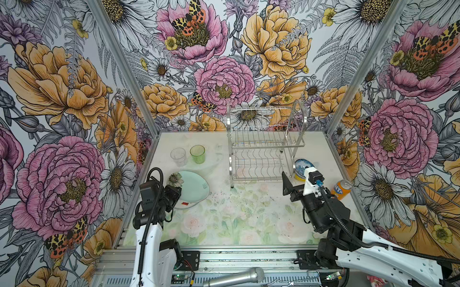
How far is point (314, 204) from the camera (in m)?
0.56
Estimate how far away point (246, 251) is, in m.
0.80
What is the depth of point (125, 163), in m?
0.94
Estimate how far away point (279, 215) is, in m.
0.88
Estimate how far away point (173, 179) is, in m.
0.85
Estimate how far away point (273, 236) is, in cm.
82.0
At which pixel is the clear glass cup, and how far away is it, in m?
(180, 157), 1.001 m
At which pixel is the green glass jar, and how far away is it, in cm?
(196, 152), 103.6 cm
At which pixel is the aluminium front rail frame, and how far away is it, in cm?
(110, 262), 78.0 cm
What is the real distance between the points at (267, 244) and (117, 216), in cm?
72.0
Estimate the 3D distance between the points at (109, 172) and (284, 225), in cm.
83.8
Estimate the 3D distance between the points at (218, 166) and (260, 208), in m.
0.34
